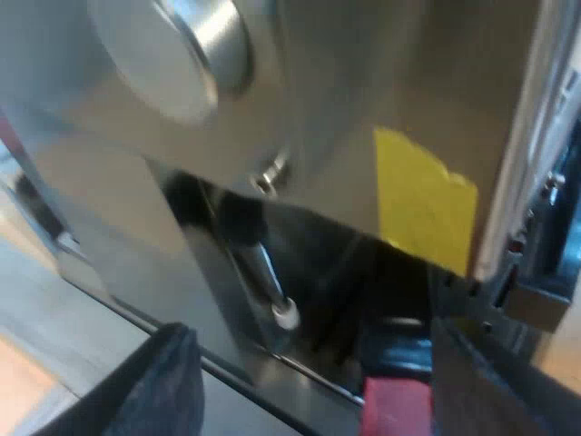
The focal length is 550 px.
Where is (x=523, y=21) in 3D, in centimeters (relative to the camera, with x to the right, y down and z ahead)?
(3.6, -3.3, 8.8)

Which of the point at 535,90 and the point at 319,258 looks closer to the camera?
the point at 535,90

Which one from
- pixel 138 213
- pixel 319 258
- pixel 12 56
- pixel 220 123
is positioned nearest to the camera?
pixel 220 123

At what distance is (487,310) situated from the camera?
0.325 m

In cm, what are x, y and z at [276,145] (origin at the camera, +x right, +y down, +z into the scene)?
(-0.6, -2.3, 14.8)

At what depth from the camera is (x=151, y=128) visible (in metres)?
0.177

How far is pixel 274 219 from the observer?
26.2 cm

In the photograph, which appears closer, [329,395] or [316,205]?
[316,205]

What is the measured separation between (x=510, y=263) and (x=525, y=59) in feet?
0.892

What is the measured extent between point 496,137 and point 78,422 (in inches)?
3.45

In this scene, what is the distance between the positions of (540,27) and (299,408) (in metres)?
0.257

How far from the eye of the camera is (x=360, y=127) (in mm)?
125

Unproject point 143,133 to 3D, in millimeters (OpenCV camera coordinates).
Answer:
(-51, -32, 182)

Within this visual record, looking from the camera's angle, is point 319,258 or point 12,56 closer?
point 12,56

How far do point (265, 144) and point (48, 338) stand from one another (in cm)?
26.9

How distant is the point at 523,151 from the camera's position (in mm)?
109

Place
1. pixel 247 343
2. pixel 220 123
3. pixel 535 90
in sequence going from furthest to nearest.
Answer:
pixel 247 343 > pixel 220 123 > pixel 535 90

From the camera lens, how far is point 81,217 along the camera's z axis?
0.938ft

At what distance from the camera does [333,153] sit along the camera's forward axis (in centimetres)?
13.7

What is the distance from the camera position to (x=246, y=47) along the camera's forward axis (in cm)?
12.3

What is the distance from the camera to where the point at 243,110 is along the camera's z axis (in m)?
0.145

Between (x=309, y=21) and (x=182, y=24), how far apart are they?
0.086 feet
